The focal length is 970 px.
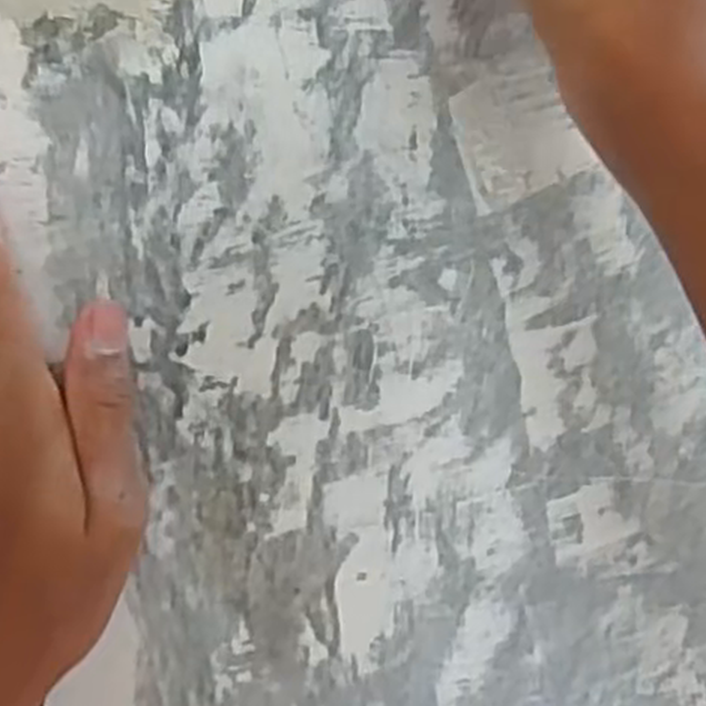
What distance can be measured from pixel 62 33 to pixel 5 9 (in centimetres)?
1.6

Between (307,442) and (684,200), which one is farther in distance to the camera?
(307,442)

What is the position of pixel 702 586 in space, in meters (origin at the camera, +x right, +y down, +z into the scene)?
(0.136, 0.089, 0.384)

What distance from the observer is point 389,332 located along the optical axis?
1.086ft

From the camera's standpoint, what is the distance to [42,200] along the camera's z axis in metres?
0.294

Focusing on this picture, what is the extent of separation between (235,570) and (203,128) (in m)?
0.146

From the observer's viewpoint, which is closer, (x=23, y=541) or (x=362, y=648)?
(x=23, y=541)

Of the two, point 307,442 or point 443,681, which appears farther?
point 443,681

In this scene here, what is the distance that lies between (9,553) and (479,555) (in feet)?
0.522

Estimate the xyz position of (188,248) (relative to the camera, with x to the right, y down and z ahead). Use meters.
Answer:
(-0.051, -0.033, 0.307)

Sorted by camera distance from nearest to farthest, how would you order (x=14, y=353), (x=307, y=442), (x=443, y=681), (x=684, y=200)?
1. (x=684, y=200)
2. (x=14, y=353)
3. (x=307, y=442)
4. (x=443, y=681)

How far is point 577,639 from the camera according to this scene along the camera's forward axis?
37.7 centimetres

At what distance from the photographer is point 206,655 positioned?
0.343m

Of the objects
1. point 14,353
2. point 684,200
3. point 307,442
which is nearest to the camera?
point 684,200

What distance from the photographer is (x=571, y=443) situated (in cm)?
35.7

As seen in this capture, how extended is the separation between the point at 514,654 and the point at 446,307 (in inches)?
5.29

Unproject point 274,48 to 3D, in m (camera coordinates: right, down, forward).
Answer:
(-0.024, -0.095, 0.296)

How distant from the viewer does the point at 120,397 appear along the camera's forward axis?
0.298 m

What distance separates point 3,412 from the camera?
0.931ft

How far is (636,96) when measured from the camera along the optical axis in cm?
22.1

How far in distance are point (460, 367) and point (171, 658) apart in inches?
5.28

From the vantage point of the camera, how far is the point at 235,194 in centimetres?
30.5

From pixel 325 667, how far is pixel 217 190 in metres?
0.170
